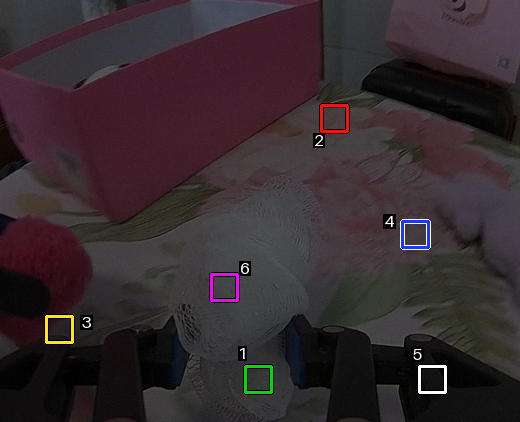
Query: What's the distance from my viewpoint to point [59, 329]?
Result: It's about 208mm away.
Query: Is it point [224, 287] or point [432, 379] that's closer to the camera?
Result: Point [432, 379] is closer.
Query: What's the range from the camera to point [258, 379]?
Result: It's 114mm away.
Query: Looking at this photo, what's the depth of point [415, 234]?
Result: 258mm, roughly.
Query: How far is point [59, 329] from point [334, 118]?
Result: 312mm or so.
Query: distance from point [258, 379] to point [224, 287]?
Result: It comes to 31mm.
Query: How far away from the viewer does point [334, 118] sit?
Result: The depth is 389mm.
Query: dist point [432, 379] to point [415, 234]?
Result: 201mm
